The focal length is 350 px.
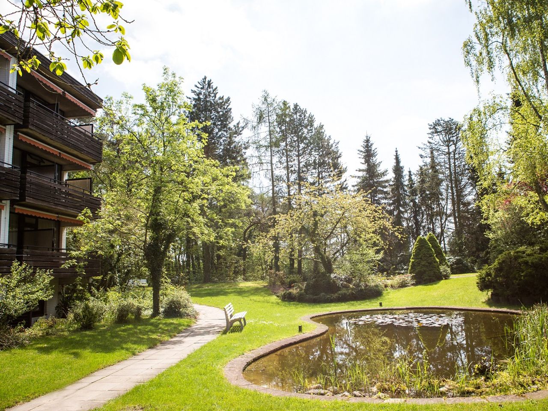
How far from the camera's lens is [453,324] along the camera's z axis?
37.0ft

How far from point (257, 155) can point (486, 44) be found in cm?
2115

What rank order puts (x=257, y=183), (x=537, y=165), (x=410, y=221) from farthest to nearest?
1. (x=410, y=221)
2. (x=257, y=183)
3. (x=537, y=165)

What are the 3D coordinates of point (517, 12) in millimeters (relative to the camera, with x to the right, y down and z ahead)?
(9197, -7288, 13086)

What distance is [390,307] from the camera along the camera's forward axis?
1599 centimetres

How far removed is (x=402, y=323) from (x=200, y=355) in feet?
24.4

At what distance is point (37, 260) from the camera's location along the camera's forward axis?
12930mm

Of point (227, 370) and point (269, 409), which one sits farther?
point (227, 370)

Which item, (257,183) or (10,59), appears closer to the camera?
(10,59)

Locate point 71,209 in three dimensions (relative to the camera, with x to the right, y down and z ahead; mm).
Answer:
(-8785, 176, 15008)

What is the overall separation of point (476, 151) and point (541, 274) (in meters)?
5.10

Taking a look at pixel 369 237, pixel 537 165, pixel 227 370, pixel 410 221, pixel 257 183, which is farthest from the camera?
pixel 410 221

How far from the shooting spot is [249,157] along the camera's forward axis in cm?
3278

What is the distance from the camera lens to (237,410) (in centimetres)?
489

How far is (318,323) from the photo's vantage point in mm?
12797

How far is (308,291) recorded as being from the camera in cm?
2095

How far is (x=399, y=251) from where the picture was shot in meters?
45.8

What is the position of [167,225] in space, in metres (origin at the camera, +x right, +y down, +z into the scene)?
(-4.39, 0.84, 14.29)

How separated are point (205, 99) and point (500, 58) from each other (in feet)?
89.7

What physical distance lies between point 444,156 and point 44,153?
37477 mm

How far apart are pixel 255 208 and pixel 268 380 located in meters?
33.2

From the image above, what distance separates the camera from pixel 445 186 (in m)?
40.3

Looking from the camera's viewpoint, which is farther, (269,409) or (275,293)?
(275,293)
